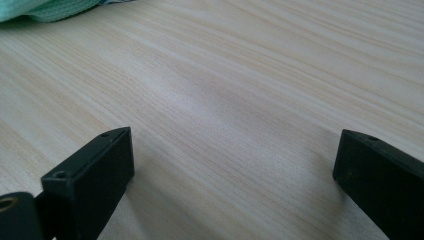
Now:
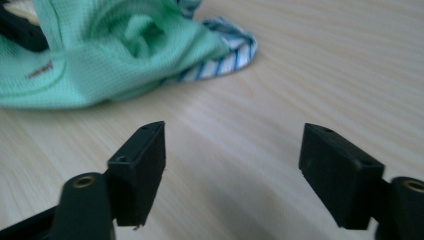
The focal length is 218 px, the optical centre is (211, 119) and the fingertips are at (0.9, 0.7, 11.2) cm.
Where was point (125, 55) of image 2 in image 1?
out of view
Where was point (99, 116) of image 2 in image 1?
[25, 38]
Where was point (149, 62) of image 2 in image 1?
out of view
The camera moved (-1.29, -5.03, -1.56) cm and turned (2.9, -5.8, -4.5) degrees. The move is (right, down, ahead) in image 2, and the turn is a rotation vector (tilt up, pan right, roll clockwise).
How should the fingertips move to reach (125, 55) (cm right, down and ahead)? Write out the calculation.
Match in image 1: out of view, so can't triangulate
Depth ≈ 15.4 cm
Right of the camera = (x - centre x) * depth / focal length = (125 - 211) * 15.4 / 218 = -6.1 cm
Down from the camera = (y - centre y) * depth / focal length = (55 - 119) * 15.4 / 218 = -4.5 cm
From the fingertips = (right, down, depth) - fingertips = (-6.1, -4.5, 15.4) - (0.9, 0.7, 11.2) = (-7.0, -5.2, 4.2) cm
Would closing now pinch that exact spot? no
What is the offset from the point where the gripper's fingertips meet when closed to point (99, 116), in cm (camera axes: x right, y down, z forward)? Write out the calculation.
Match in image 1: (25, 38)
Lens distortion: small
Corrected for the turn = (25, 38) rotated by (-2.9, 5.8, 4.5) degrees = (69, 44)
Shift in y = 44 - 116 = -72 px
Pixels from centre = 44 - 119 = -75 px
Depth = (focal length * move down - pixels from centre * move ahead) / shift = (218 * (-5.03) - (-75) * (-1.56)) / (-72) = (-1096.54 - 117) / (-72) = -1213.54 / (-72) = 16.9 cm
Right of the camera = (x - centre x) * depth / focal length = (99 - 211) * 16.9 / 218 = -8.7 cm
Down from the camera = (y - centre y) * depth / focal length = (116 - 119) * 16.9 / 218 = -0.2 cm
From the fingertips = (right, down, depth) - fingertips = (-8.7, -0.2, 16.9) - (0.9, 0.7, 11.2) = (-9.6, -0.9, 5.7) cm
Would closing now pinch that exact spot? no
